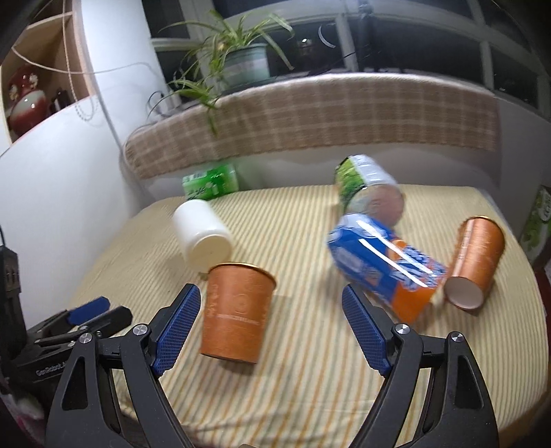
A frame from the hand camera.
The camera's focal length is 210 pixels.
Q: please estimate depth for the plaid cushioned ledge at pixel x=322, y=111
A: 324 millimetres.
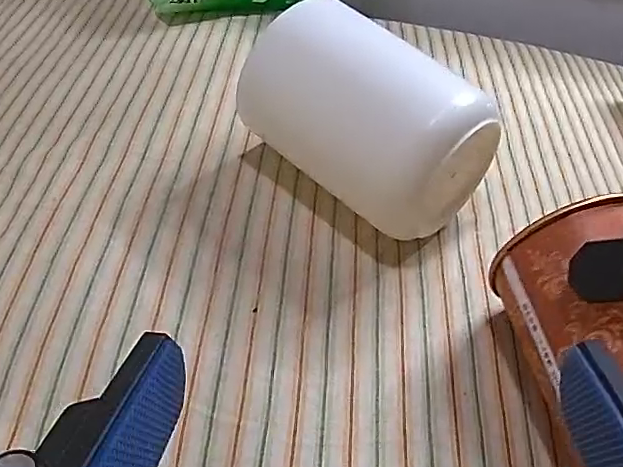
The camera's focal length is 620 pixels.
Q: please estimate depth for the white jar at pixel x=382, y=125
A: 226 millimetres.
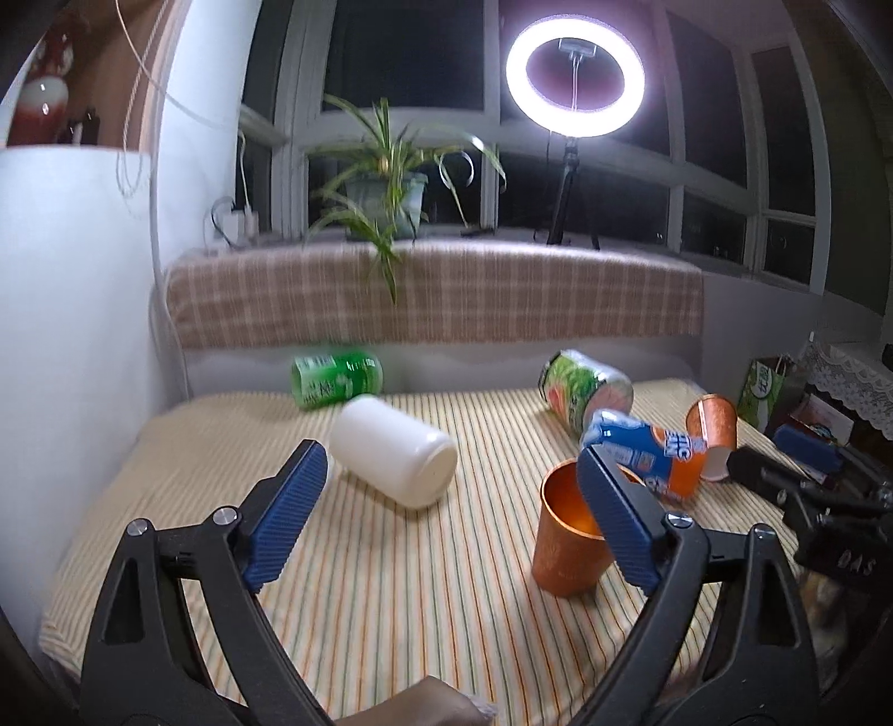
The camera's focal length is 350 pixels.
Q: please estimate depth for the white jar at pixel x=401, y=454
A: 252 millimetres.
